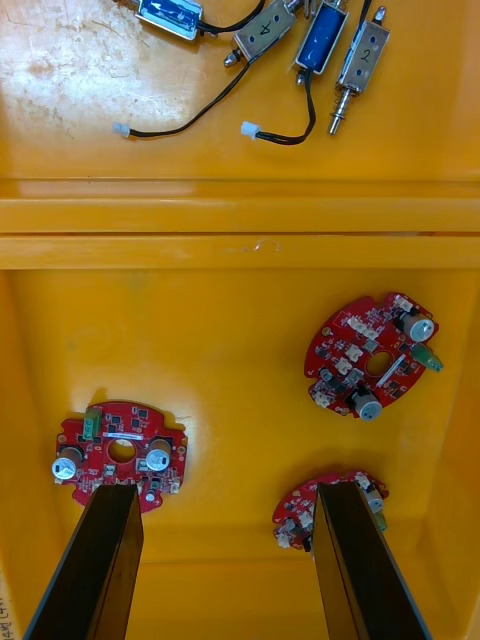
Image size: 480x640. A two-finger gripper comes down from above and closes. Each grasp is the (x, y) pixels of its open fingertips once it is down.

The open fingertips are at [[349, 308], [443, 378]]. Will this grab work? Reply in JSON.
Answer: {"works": false, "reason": "finger_hits_object"}

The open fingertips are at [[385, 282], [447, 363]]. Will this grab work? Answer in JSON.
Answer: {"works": true}

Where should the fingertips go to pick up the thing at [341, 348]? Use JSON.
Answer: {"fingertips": [[287, 360], [394, 409]]}

